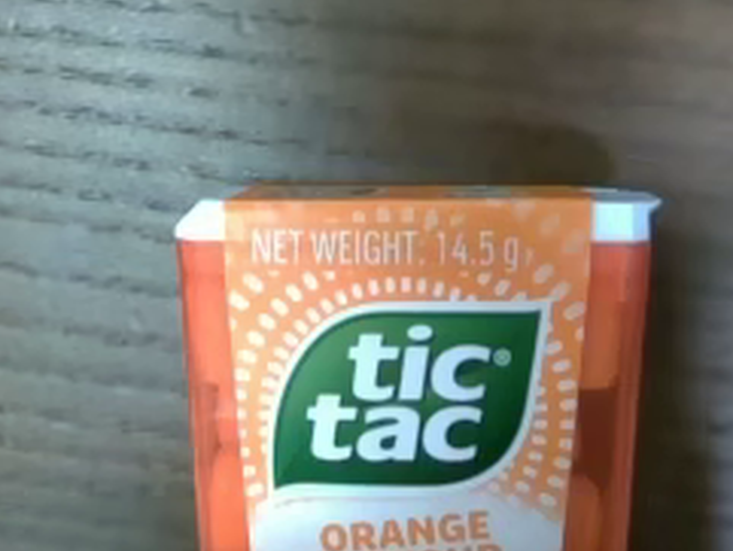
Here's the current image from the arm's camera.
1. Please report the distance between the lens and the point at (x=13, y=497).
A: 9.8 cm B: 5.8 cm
A
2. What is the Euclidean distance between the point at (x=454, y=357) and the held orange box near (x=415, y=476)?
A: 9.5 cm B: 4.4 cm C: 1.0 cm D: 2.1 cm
C
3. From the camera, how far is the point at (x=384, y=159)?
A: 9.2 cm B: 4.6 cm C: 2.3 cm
A
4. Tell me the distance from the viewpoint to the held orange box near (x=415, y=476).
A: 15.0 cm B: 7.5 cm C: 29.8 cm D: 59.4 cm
B
